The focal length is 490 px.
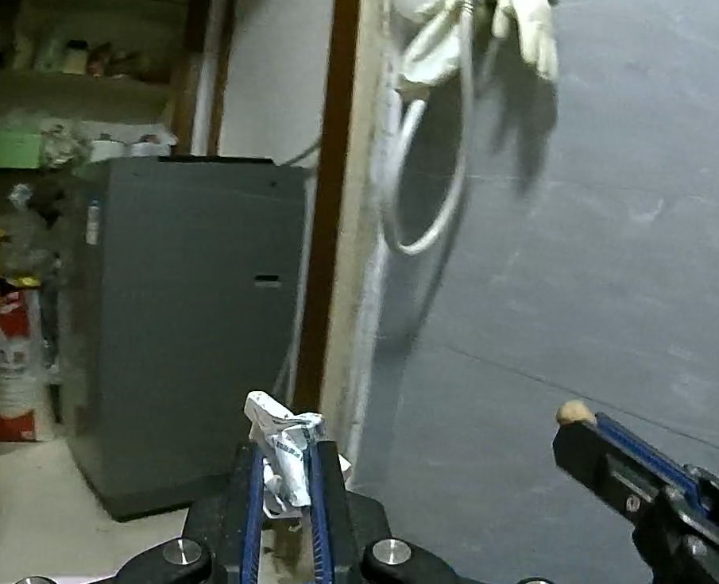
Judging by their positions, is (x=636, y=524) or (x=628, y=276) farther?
(x=628, y=276)

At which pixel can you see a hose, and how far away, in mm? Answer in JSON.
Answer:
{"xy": [467, 51], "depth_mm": 686}

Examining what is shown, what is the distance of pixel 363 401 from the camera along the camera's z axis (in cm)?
87.2

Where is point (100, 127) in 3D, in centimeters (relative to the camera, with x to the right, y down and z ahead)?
(-97.5, -66.7, 162.7)

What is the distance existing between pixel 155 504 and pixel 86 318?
49.0cm

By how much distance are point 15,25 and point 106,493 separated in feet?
5.506

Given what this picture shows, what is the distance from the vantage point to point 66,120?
1526 mm

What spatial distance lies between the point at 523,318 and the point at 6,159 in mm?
1576

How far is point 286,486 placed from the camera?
0.126m

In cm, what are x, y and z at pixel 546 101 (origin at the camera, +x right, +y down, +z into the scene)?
(30.1, -29.8, 68.8)

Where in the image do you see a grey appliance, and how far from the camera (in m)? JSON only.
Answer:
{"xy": [198, 321], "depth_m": 1.042}

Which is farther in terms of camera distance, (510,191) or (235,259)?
(235,259)

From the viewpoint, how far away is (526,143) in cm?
72.3

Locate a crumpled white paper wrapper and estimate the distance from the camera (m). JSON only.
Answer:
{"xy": [287, 444], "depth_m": 0.133}

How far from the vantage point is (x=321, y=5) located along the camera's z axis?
47.31 inches

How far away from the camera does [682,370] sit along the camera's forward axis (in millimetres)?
528

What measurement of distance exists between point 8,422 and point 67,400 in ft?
0.865

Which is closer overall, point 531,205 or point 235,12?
point 531,205

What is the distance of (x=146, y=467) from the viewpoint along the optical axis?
1.011 m

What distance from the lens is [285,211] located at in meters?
1.170
